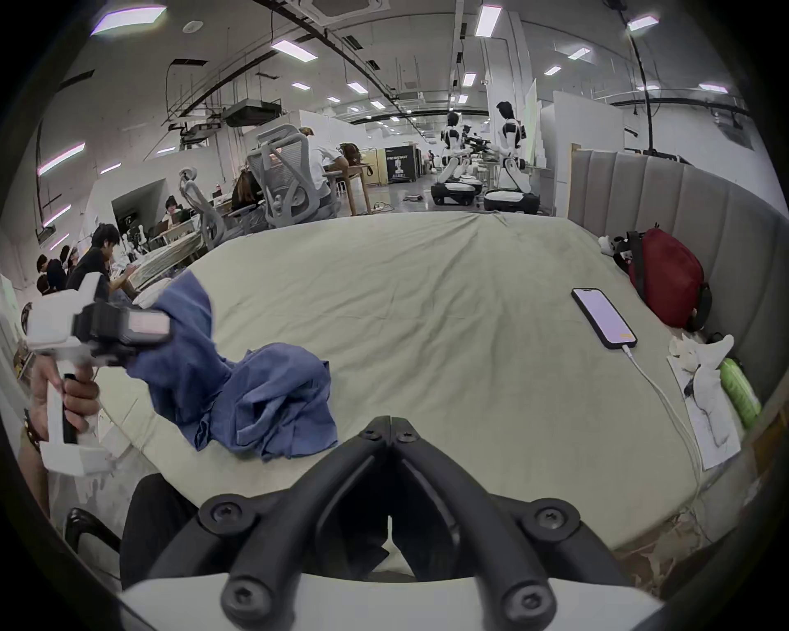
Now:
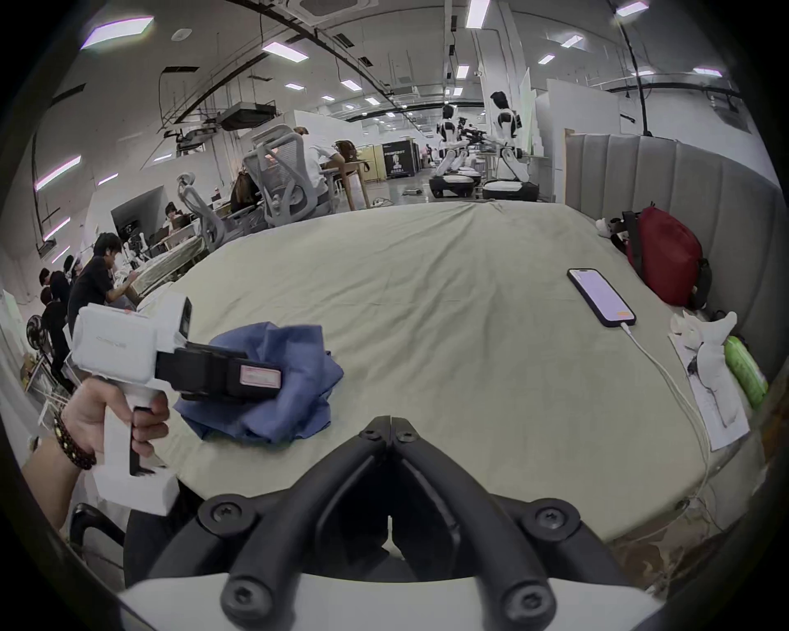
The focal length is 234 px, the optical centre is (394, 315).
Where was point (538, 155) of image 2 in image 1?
[540, 166]
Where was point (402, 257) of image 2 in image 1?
[407, 268]
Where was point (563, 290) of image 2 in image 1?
[568, 310]
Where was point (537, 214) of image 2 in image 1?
[541, 229]
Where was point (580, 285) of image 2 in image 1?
[584, 306]
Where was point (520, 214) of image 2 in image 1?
[524, 228]
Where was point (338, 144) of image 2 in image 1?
[342, 147]
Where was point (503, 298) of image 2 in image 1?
[509, 316]
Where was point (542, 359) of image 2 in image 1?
[547, 381]
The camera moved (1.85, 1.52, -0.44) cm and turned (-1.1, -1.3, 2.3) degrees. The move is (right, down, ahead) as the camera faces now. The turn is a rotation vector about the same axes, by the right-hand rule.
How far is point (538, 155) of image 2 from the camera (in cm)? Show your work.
Match in image 1: (540, 166)
Lens distortion: too large to triangulate
Depth by eye ≈ 232.4 cm
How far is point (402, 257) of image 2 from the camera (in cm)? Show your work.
Match in image 1: (407, 268)
Lens distortion: small
With the camera's turn undone = (407, 268) rotated by (1.1, 1.3, -2.3) degrees = (410, 263)
Disparity in x = 410 - 402 = 8 px, too small to triangulate
Depth by eye ≈ 51.2 cm
